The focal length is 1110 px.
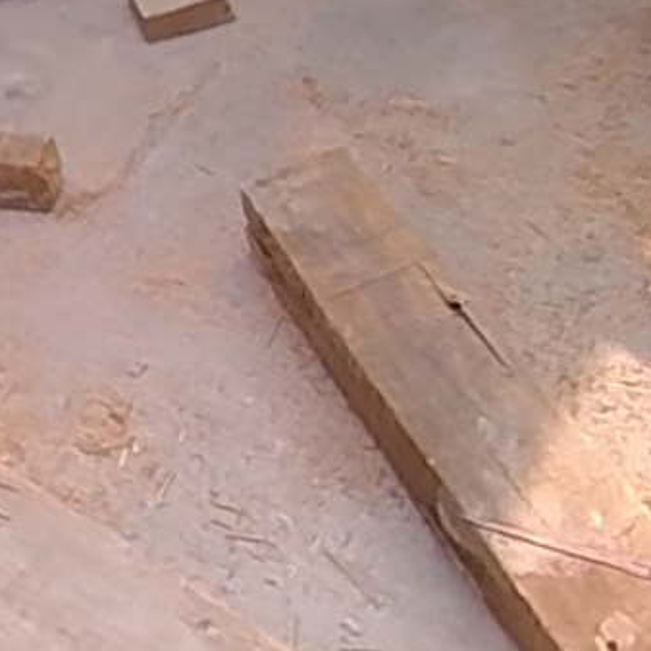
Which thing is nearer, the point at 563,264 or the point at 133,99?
the point at 563,264

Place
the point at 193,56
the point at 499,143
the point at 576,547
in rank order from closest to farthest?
1. the point at 576,547
2. the point at 499,143
3. the point at 193,56

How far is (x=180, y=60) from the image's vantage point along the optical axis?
608mm

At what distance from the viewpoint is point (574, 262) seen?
49.4cm

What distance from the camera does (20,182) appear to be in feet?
1.722

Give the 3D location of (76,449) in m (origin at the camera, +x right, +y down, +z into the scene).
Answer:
(-0.100, 0.050, 0.445)

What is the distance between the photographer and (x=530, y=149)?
1.783 ft

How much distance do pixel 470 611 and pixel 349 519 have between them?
0.184 feet

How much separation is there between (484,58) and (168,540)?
0.314m

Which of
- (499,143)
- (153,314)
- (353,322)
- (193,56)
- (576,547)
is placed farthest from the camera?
(193,56)

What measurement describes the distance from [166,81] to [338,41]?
9.7 centimetres

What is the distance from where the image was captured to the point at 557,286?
0.486 metres

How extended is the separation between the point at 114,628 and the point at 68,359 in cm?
14.3

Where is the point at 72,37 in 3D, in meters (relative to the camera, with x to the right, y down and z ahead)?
(-0.145, -0.164, 0.629)

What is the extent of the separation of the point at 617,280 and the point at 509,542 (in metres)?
0.166

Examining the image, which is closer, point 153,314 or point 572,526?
point 572,526

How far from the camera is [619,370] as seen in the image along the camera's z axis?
455 millimetres

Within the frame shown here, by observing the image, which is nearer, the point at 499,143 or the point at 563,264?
the point at 563,264

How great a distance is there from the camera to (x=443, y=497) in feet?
1.262

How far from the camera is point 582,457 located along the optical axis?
0.386 metres

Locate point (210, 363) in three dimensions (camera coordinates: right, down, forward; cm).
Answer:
(-4.9, 1.6, 47.1)

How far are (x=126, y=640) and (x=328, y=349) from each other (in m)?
0.143

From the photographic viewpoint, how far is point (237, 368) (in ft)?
1.534
